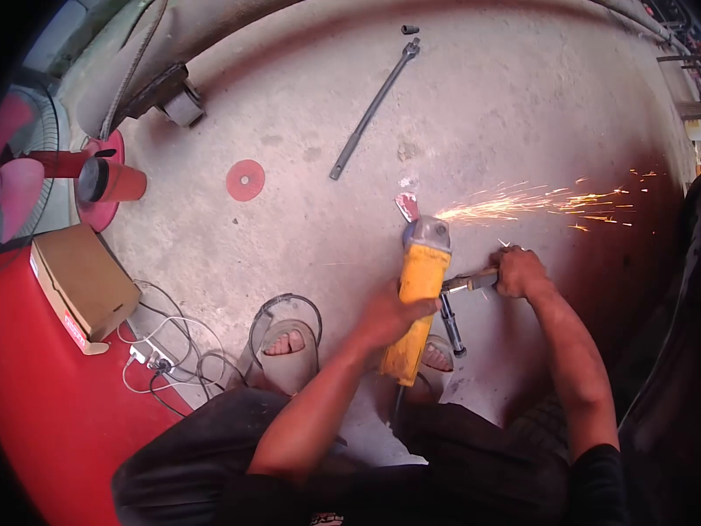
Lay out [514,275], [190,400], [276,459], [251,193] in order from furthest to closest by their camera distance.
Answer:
[190,400]
[251,193]
[514,275]
[276,459]

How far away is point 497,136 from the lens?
0.484m

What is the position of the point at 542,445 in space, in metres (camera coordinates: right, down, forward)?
(0.390, 0.381, 0.349)

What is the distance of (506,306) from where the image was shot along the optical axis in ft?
1.825

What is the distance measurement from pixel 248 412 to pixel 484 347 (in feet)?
1.785

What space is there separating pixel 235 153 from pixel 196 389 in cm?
57.2

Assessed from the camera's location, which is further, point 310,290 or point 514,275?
point 310,290

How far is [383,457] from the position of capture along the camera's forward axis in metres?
0.618

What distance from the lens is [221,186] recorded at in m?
0.472

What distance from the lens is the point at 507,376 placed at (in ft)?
1.942

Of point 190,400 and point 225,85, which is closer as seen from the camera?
point 225,85

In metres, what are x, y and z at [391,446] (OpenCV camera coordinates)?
(0.105, 0.509, 0.613)

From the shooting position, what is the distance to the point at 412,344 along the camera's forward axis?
35.9 cm

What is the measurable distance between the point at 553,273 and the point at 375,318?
1.794 ft

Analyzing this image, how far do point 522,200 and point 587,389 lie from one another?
0.425 metres

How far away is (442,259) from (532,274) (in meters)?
0.188

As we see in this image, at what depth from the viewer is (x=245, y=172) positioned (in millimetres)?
464

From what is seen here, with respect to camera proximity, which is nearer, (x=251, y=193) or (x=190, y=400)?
(x=251, y=193)

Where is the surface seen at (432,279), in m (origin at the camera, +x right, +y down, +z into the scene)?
(0.118, 0.024, 0.373)

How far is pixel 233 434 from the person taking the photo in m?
0.325

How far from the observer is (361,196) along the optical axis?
19.46 inches

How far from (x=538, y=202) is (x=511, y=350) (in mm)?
382

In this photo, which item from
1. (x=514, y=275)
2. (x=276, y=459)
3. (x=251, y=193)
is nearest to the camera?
(x=276, y=459)
